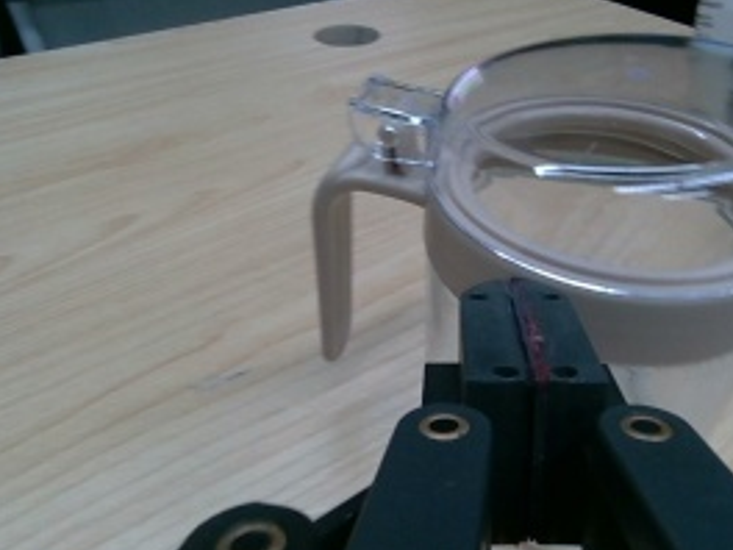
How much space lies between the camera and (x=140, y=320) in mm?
232

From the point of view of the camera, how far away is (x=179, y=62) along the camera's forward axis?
0.429 meters

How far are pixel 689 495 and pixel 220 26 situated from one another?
499 millimetres

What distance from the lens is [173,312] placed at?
0.771 ft

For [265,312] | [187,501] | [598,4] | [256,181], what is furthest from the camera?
[598,4]

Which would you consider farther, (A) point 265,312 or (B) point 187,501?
(A) point 265,312

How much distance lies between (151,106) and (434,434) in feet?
1.150

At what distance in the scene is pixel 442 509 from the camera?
57 millimetres

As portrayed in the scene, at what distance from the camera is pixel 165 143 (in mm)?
339

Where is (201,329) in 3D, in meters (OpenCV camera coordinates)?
(-0.059, 0.020, 0.227)

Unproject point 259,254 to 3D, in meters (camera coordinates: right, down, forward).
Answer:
(-0.043, -0.008, 0.259)

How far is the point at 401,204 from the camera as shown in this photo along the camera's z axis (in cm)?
28.5

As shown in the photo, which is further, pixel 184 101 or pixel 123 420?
pixel 184 101

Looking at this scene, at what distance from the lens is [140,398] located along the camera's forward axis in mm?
204

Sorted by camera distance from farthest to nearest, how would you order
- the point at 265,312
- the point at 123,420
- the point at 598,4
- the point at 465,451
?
the point at 598,4, the point at 265,312, the point at 123,420, the point at 465,451

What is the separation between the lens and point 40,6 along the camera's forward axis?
1.435 metres

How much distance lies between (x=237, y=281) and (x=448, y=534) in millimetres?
202

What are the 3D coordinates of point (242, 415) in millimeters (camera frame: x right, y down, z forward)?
(-38, 44, 195)

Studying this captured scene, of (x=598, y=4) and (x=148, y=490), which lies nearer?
(x=148, y=490)

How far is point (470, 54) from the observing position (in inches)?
17.02

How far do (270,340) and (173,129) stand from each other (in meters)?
0.182

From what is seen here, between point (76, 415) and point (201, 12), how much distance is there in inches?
61.92

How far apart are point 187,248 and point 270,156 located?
3.18 inches
